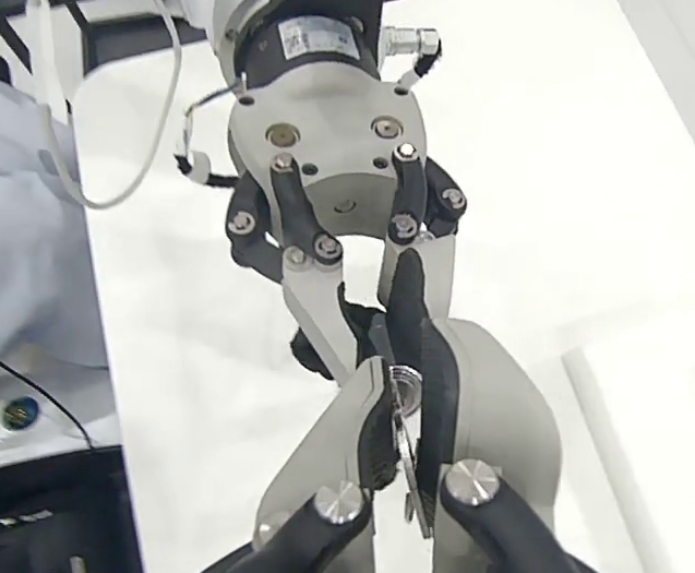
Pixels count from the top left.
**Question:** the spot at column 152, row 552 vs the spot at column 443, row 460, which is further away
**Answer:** In terms of distance to the camera, between the spot at column 152, row 552 and the spot at column 443, row 460 the larger belongs to the spot at column 152, row 552.

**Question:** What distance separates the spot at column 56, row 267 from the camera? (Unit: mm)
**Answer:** The spot at column 56, row 267 lies at roughly 630 mm from the camera.

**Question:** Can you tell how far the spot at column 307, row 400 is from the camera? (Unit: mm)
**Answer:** The distance from the camera to the spot at column 307, row 400 comes out to 447 mm.

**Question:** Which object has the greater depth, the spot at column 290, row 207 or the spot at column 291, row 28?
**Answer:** Of the spot at column 290, row 207 and the spot at column 291, row 28, the one farther from the camera is the spot at column 291, row 28.

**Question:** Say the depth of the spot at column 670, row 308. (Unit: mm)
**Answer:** Seen from the camera, the spot at column 670, row 308 lies at a depth of 448 mm.

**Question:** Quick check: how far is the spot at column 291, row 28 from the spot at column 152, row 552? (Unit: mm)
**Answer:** The distance separating the spot at column 291, row 28 and the spot at column 152, row 552 is roughly 385 mm.

